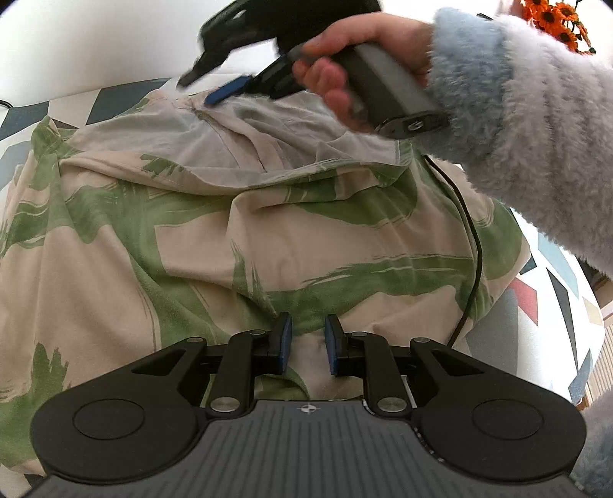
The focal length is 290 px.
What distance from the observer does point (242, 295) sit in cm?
14.1

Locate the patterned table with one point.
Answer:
(559, 291)

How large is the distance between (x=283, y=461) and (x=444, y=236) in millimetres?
189

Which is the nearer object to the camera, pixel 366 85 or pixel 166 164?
pixel 366 85

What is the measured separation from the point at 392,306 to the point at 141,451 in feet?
0.478

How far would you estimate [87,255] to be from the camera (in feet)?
0.415

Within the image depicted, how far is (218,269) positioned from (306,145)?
13.8 centimetres

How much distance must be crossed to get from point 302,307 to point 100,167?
172mm

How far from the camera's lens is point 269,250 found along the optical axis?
0.162 metres

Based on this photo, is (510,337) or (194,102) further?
(194,102)

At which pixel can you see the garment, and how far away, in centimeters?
(238,238), 15.7 centimeters

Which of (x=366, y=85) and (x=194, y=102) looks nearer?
(x=366, y=85)

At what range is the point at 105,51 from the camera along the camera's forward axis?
0.239m

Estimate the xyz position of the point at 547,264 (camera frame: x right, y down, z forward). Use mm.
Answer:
(334, 15, 293)

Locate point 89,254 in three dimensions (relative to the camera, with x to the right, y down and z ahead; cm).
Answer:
(-12.4, 0.1, 12.7)

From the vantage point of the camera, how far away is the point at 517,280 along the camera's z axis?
0.252m

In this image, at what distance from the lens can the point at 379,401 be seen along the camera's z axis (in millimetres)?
61

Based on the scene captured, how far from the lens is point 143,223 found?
0.148 m

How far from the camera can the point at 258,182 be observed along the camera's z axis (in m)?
0.179
